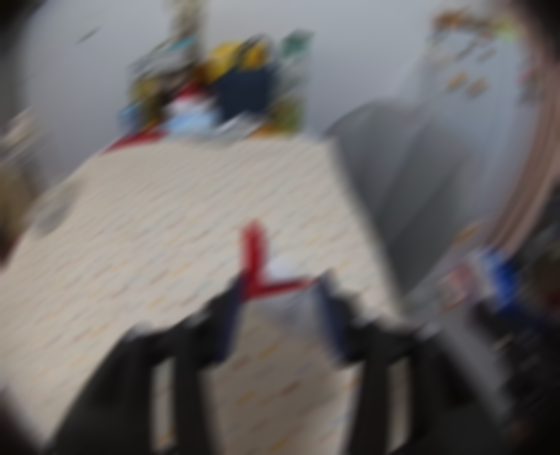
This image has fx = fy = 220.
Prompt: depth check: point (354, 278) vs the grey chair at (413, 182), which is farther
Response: grey chair at (413, 182)

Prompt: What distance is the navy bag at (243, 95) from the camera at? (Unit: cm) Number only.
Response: 54.2

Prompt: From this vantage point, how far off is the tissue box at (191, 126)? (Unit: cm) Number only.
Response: 47.5

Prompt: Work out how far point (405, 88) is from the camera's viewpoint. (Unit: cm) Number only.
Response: 79.8

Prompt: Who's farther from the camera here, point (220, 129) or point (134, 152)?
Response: point (220, 129)

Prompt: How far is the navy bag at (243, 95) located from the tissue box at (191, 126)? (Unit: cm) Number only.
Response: 18.8

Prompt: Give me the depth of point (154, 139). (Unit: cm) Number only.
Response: 52.6

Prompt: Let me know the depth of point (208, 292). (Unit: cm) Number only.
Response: 20.2

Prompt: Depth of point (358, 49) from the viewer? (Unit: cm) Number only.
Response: 69.8

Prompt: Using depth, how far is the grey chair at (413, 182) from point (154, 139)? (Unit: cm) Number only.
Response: 73.7

